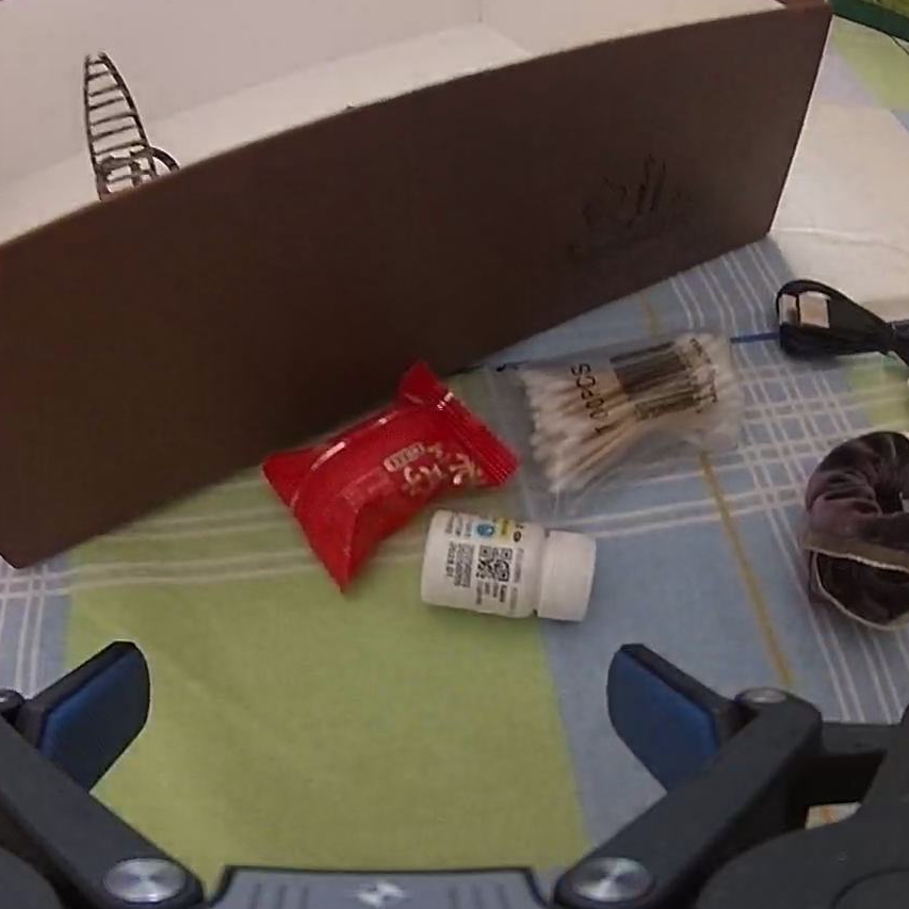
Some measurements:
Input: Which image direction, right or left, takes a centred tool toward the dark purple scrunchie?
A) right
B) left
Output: A
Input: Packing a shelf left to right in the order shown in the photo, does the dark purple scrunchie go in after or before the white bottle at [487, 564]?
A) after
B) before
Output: A
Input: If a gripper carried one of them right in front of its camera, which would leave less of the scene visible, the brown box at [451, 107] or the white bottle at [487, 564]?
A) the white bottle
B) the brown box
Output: B
